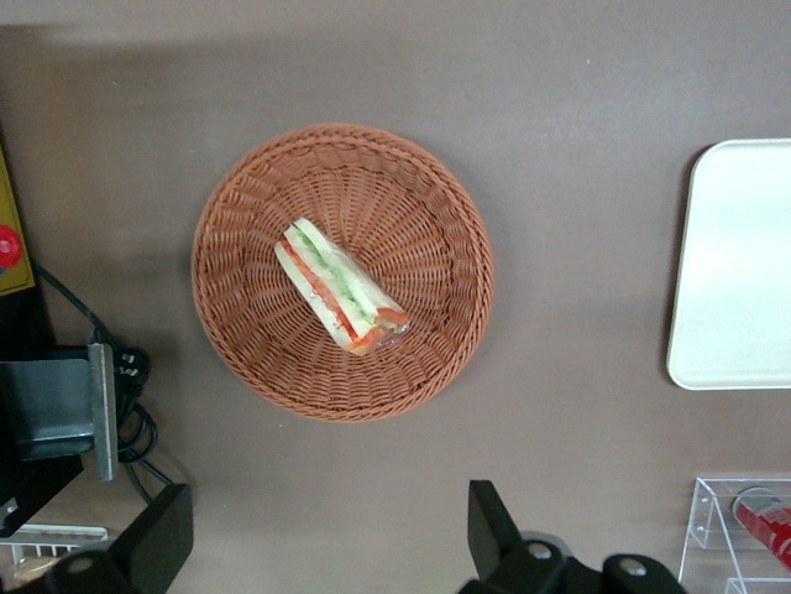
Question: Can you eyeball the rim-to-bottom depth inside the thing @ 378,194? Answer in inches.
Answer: 1.7 inches

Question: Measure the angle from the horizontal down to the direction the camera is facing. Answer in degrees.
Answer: 77°

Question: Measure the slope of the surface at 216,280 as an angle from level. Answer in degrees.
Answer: 66°

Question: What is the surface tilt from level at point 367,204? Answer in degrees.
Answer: 2°

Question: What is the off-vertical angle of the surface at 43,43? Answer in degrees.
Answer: 90°

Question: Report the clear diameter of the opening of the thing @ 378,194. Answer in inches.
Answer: 10.9 inches

